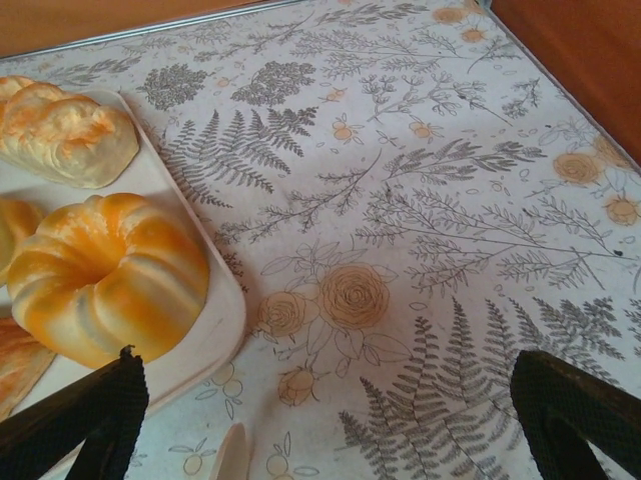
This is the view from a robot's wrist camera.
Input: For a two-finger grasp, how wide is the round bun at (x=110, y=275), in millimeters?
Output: Roughly 90 mm.
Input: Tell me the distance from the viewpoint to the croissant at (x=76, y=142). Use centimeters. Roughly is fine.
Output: Roughly 24 cm.
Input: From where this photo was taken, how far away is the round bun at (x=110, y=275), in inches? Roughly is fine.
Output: Roughly 7 in.
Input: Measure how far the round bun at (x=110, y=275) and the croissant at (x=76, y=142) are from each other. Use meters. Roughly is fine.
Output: About 0.11 m, straight-line.
